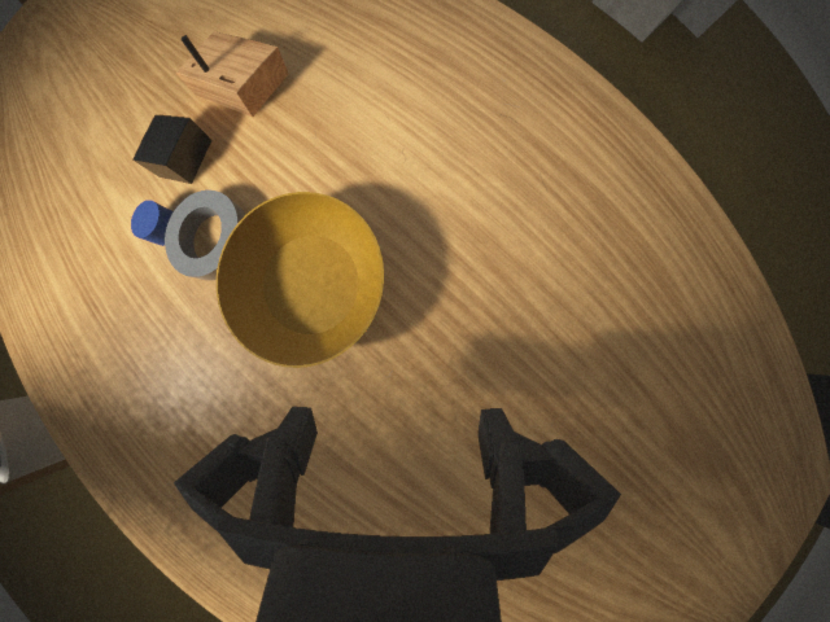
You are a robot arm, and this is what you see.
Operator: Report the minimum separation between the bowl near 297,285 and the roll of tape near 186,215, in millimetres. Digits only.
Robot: 7
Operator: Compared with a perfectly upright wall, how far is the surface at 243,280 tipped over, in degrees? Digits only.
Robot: 33
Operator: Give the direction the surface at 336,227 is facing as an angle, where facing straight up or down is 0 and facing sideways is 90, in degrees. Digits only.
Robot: 52
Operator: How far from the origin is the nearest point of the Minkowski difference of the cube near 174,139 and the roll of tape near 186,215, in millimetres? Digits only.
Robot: 20
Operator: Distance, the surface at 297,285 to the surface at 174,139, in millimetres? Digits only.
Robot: 127
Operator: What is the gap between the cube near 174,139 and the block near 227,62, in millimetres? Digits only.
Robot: 28
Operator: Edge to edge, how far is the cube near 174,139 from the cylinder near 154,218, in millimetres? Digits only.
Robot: 21
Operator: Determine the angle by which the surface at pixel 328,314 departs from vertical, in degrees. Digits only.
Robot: 90
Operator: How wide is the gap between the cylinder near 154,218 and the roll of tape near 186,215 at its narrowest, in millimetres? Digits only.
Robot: 4
